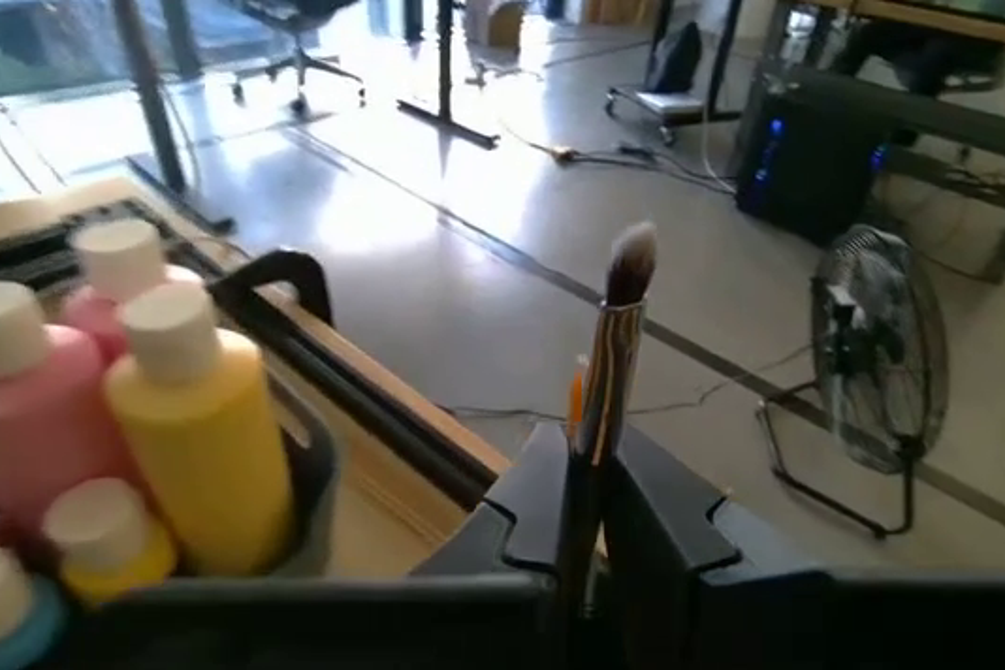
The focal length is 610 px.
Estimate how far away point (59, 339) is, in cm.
21.0
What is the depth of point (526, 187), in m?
2.69
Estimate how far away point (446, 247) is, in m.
2.25
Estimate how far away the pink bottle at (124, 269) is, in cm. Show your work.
True size ≈ 4.4 cm
Edges: (67, 324), (159, 238)
Size in pixels = √((159 - 67)² + (324 - 238)²) = 126 px
Depth = focal length × true size / size in pixels = 610 × 4.4 / 126 = 21.3 cm
